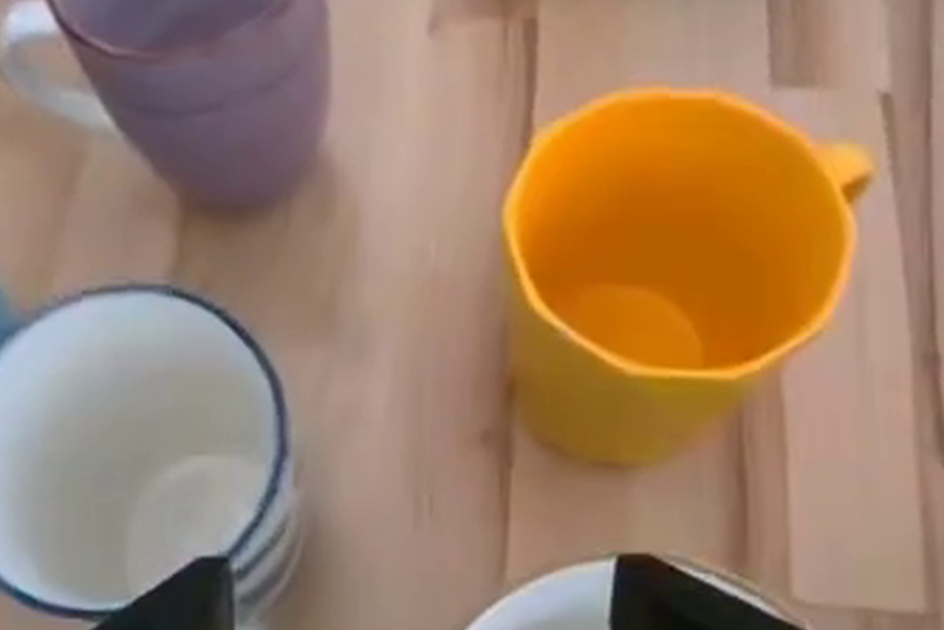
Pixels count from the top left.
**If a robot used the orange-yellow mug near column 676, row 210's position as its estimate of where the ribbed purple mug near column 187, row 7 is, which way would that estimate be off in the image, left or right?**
right

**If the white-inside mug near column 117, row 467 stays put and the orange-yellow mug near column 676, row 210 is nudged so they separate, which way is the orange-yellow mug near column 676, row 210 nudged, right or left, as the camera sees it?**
right

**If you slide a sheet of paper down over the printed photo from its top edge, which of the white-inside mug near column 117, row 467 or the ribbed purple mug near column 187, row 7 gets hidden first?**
the ribbed purple mug

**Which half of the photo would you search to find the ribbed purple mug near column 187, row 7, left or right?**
left

